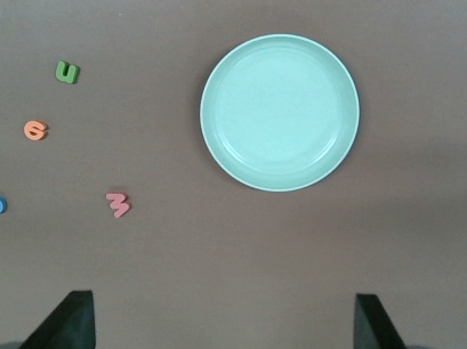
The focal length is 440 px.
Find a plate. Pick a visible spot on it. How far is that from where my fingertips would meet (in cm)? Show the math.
Where the fingertips would meet: at (228, 303), depth ~ 16.4 cm
Plate: at (279, 118), depth ~ 57.3 cm
Ahead = object depth - fingertip depth = 57.3 - 16.4 = 40.9 cm
Right of the fingertips ~ 3.9 cm
Down from the fingertips ~ -9.2 cm
Straight-line distance = sqrt(ahead**2 + right**2 + down**2) = sqrt(40.9**2 + 3.9**2 + (-9.2)**2) = 42.1 cm
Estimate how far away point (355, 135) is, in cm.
55.8
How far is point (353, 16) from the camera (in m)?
0.551
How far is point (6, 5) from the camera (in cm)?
54.6
